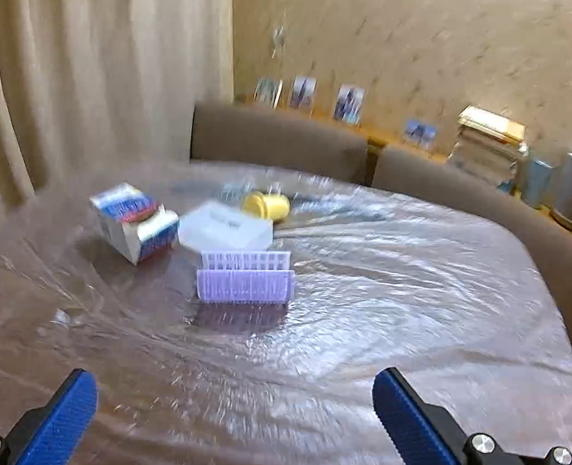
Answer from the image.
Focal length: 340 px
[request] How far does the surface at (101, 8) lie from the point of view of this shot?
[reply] roughly 101.7 cm
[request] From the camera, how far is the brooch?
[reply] There isn't a brooch in this view.
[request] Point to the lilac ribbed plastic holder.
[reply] (246, 278)
